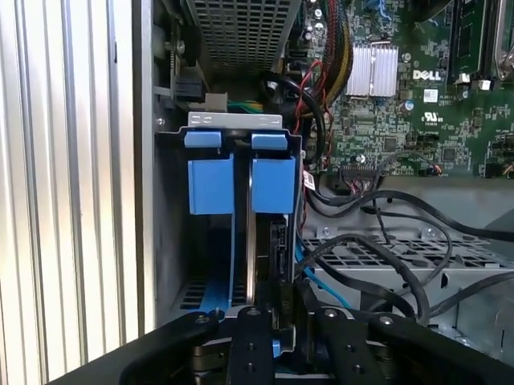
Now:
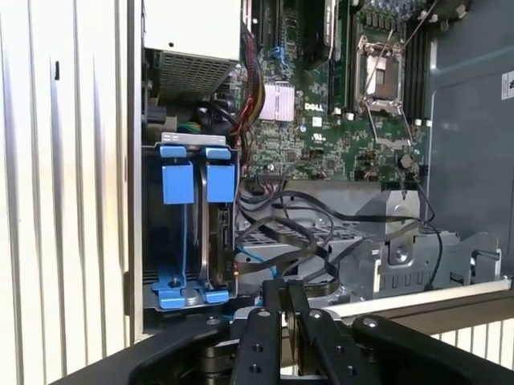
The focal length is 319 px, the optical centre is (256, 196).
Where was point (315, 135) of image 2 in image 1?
[427, 115]
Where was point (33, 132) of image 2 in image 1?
[91, 122]
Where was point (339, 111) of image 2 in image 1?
[467, 79]
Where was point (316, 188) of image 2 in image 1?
[426, 188]
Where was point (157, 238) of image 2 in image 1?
[216, 243]
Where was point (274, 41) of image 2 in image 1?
out of view
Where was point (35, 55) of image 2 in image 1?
[93, 37]
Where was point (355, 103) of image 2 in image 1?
[493, 66]
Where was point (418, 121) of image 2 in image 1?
out of view
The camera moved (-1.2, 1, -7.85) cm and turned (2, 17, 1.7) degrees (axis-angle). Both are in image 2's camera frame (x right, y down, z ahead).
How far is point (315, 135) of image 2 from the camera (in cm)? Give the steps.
Match in image 1: (427, 115)
Lens distortion: small
Corrected for the turn = (427, 115) rotated by (-2, -17, -1.7) degrees = (316, 131)
Parallax in y = 131 - 135 = -4 px, too small to triangulate
Estimated depth ≈ 40.4 cm
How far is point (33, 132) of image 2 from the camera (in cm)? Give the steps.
Match in image 1: (91, 122)
Lens distortion: small
Corrected for the turn = (91, 122) rotated by (-2, -17, -1.7) degrees = (-56, 125)
Parallax in x = -56 - 33 = -89 px
Pixels from centre = -56 - 256 = -312 px
Depth = (focal length · move right - pixels from centre · move ahead) / parallax = (319 · (-1.2) - (-312) · (-7.85)) / (-89) = (-382.8 - 2449.2) / (-89) = -2832 / (-89) = 31.8 cm
